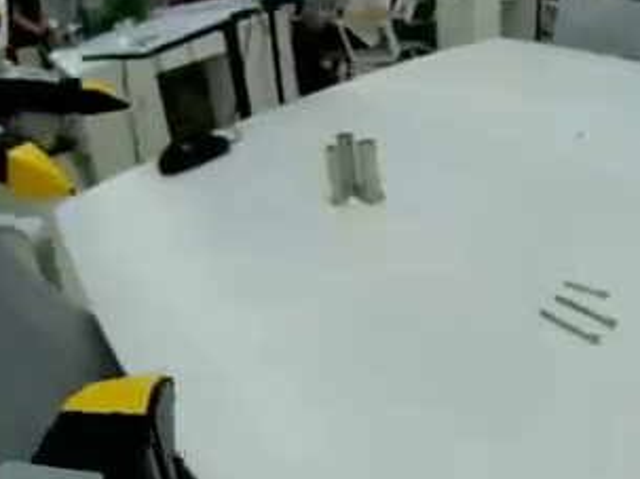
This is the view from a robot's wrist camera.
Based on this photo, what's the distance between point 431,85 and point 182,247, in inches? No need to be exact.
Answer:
22 in.
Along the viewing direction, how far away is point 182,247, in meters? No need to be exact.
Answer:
0.44 m.
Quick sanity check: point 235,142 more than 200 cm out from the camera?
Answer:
No.
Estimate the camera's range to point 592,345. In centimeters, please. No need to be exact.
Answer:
26 cm.
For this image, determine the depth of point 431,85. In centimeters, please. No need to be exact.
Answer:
77 cm.
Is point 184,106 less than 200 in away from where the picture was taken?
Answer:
Yes.
